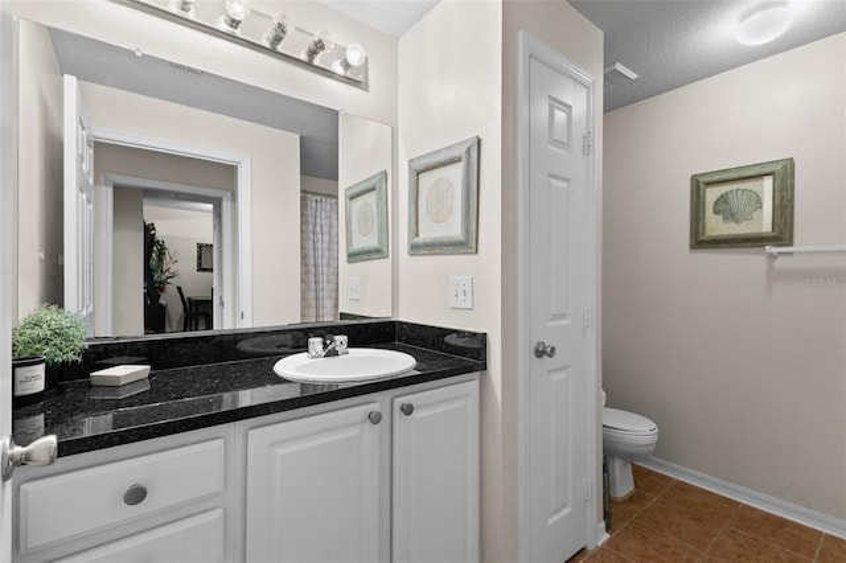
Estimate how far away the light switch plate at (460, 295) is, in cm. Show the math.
Endpoints: (461, 275), (461, 309)
Real size ≈ 13.3 cm
Apparent size = 309 - 275 = 34 px
Focal length ≈ 400 px
Distance = focal length * real size / apparent size = 400 * 13.3 / 34 = 156.5 cm
